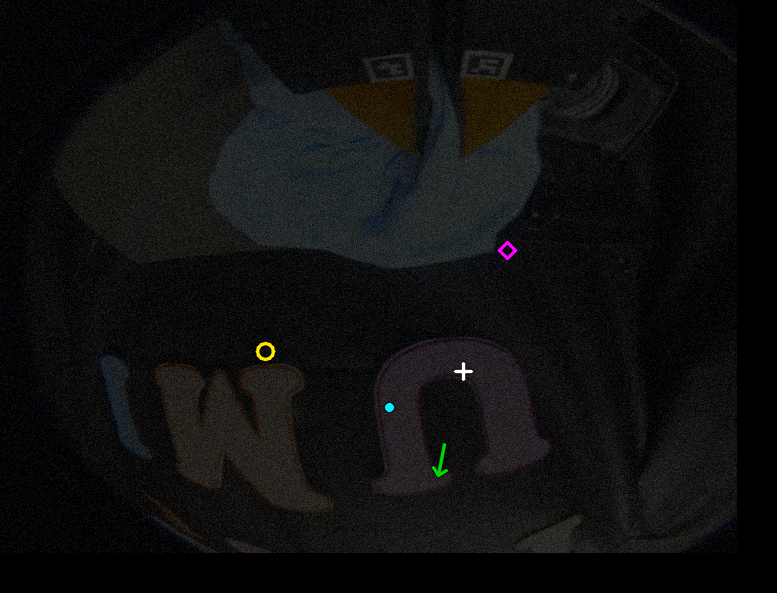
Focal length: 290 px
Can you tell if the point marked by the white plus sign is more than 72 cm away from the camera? Nope.
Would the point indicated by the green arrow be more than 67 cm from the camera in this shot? Nope.
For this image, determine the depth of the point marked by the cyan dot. 39.0 cm.
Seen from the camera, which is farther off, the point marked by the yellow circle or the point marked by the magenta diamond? The point marked by the magenta diamond.
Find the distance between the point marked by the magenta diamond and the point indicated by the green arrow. 50.0 cm.
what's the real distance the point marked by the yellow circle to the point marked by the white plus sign 31.9 cm.
